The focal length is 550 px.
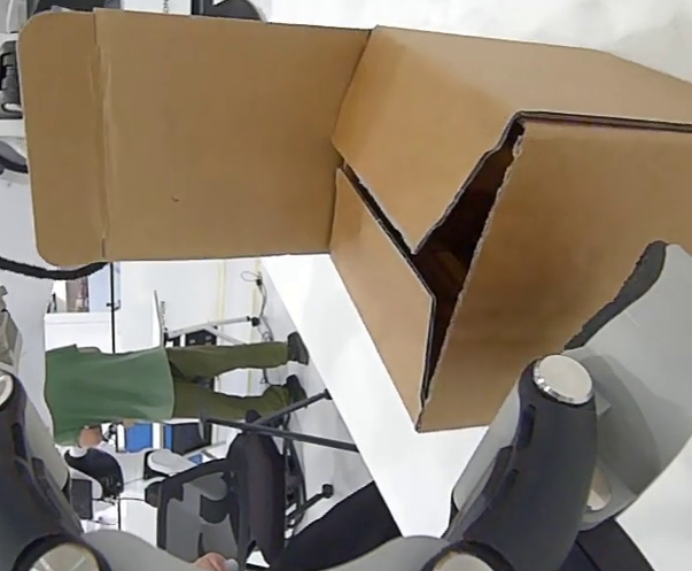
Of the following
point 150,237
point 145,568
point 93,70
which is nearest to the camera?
point 145,568

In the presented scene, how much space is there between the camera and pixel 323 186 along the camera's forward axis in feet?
0.632

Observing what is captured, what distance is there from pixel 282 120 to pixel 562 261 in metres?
0.100

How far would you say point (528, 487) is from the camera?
0.073 metres

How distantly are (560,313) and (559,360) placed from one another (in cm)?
4.6

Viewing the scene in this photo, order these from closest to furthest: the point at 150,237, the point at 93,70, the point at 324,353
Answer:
the point at 93,70
the point at 150,237
the point at 324,353

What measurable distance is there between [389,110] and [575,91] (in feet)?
0.152

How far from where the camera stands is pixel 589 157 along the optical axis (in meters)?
0.103

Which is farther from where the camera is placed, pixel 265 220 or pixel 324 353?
pixel 324 353

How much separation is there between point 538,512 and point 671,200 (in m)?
0.076

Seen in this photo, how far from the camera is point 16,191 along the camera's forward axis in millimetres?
261

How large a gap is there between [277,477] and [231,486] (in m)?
0.176

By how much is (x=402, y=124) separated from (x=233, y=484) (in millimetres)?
1836

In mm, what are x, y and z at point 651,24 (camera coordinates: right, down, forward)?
(91, -77, 161)

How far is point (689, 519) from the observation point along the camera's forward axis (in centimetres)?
16.6

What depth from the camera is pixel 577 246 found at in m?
0.116

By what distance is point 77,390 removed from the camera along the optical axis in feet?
6.819

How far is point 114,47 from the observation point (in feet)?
0.477

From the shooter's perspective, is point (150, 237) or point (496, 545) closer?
point (496, 545)

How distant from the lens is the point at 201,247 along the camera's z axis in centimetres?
18.9

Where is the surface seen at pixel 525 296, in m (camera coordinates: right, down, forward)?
(0.036, 0.003, 0.122)

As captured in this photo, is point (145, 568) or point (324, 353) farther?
point (324, 353)

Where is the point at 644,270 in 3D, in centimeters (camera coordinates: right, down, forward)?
(5.0, -0.2, 9.8)
